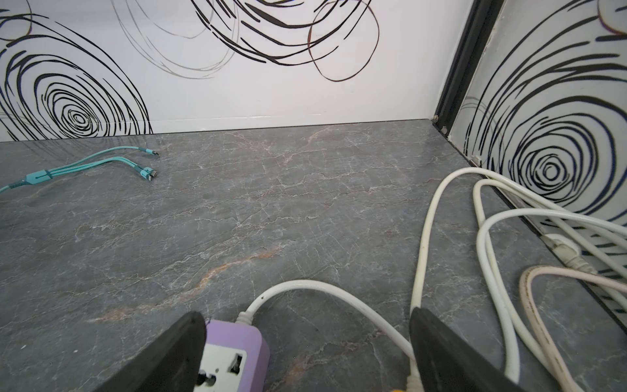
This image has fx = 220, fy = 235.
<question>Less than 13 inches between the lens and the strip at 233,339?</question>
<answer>yes</answer>
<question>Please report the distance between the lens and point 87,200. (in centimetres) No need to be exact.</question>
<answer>30</answer>
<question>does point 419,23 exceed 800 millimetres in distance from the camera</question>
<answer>no</answer>
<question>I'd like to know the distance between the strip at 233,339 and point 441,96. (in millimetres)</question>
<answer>507</answer>
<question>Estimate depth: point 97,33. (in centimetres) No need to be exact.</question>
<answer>38</answer>
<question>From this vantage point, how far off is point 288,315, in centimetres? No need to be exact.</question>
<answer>19</answer>
